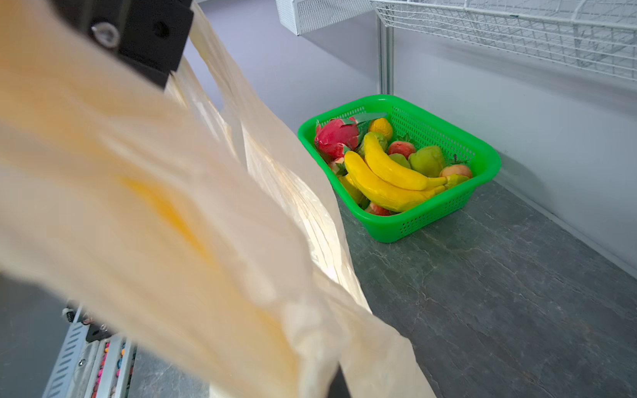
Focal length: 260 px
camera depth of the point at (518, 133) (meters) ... 0.476
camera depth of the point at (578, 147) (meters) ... 0.398
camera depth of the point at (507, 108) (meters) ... 0.479
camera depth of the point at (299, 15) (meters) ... 0.486
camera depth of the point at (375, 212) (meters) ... 0.452
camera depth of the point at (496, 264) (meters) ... 0.409
